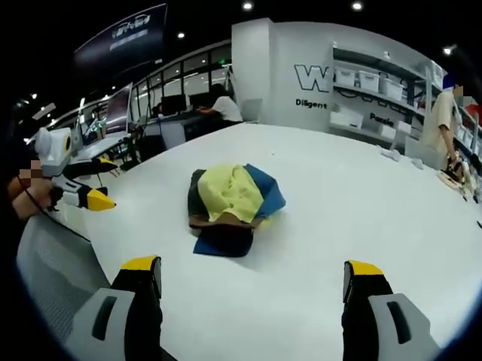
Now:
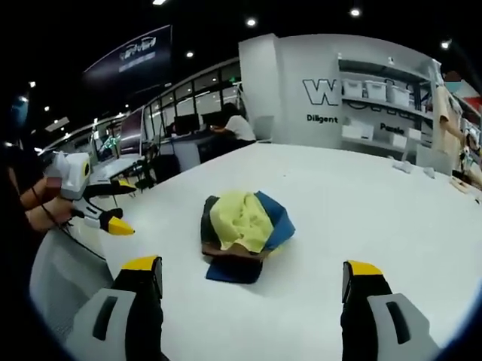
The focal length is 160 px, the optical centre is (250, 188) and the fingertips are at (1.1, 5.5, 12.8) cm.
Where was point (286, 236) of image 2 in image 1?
[277, 206]
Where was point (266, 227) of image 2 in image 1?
[256, 199]
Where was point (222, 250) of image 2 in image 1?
[210, 222]
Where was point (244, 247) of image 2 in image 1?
[234, 216]
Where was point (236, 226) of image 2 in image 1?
[225, 197]
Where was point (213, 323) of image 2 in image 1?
[203, 300]
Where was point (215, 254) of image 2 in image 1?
[204, 226]
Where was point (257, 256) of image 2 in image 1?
[248, 225]
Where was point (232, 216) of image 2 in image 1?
[221, 188]
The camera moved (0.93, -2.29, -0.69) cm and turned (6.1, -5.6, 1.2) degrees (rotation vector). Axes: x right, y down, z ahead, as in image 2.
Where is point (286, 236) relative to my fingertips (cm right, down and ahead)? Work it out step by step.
In image 1: (277, 206)
Lens distortion: too large to triangulate
Depth by eye ~ 23.0 cm
Right of the camera ~ 5.6 cm
Down from the camera ~ 7.3 cm
Offset = (right, down, depth) - fingertips = (5.6, 7.3, 23.0) - (1.1, 5.5, 12.8) = (4.5, 1.8, 10.2) cm
Is that point where the fingertips would close? no
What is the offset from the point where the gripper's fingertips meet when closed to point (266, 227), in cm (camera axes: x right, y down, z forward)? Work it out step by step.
In image 1: (256, 199)
Lens distortion: too large to triangulate
Depth by eye ~ 28.1 cm
Right of the camera ~ 2.9 cm
Down from the camera ~ 7.1 cm
Offset = (right, down, depth) - fingertips = (2.9, 7.1, 28.1) - (1.1, 5.5, 12.8) = (1.8, 1.6, 15.3) cm
Is that point where the fingertips would close? no
